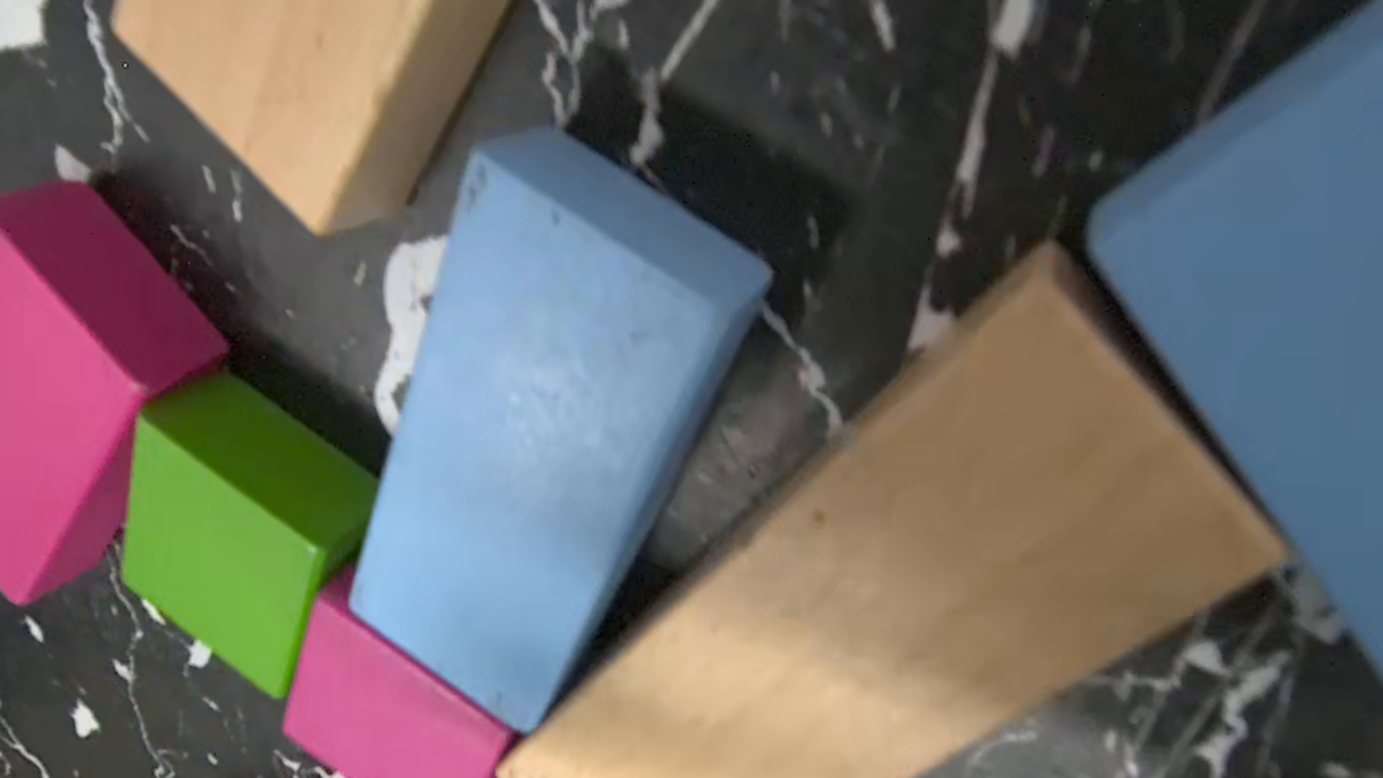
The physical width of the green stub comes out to 3.0 centimetres.
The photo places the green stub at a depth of 11.5 centimetres.
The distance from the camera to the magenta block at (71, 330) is 11.3 centimetres.
